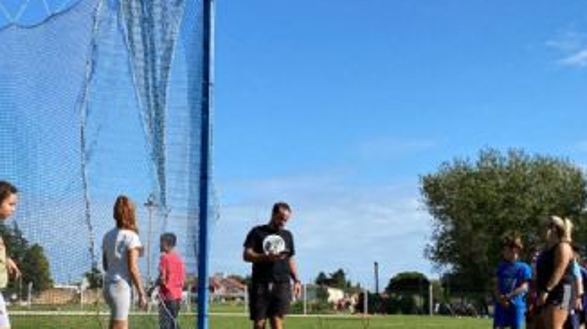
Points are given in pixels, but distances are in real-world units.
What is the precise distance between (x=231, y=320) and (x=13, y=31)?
22406mm

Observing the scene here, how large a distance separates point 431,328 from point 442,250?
117 ft

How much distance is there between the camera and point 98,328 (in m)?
10.8

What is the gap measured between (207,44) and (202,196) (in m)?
1.59

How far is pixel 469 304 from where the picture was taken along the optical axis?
5607 centimetres

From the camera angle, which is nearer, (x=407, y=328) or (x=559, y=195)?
(x=407, y=328)

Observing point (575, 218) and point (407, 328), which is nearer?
point (407, 328)

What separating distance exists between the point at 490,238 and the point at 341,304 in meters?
10.6

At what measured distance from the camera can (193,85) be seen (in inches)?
389

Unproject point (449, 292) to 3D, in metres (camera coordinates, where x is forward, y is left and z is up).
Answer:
(61.17, -10.12, -8.35)

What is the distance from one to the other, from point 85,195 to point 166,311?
5.18 feet

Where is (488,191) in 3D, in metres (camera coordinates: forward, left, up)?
(60.27, -12.37, -1.76)

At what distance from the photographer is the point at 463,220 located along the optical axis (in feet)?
202

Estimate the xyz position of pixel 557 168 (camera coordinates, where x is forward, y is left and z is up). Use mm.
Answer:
(61966, -17069, -293)

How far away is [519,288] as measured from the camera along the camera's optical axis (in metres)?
12.5

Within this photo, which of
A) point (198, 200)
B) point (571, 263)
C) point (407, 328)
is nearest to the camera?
point (198, 200)

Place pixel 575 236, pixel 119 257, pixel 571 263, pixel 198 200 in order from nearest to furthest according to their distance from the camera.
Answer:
pixel 119 257, pixel 198 200, pixel 571 263, pixel 575 236

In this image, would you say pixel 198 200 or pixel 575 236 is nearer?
pixel 198 200

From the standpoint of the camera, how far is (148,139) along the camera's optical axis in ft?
33.1

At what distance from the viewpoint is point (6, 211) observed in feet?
23.0

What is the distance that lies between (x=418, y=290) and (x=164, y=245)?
61.5 meters

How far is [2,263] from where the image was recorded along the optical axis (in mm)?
7143

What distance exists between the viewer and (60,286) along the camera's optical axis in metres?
10.3
